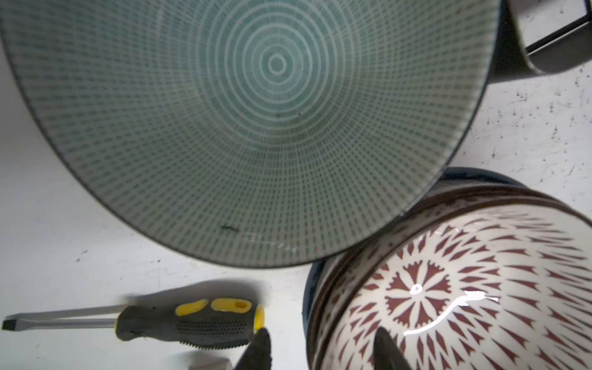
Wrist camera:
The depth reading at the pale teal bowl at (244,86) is 109 mm.
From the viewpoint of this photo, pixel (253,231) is 83 mm away.
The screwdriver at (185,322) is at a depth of 160 mm.
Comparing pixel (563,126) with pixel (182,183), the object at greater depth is pixel (563,126).
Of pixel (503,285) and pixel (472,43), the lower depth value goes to pixel (472,43).
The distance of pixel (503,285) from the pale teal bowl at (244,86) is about 145 mm.
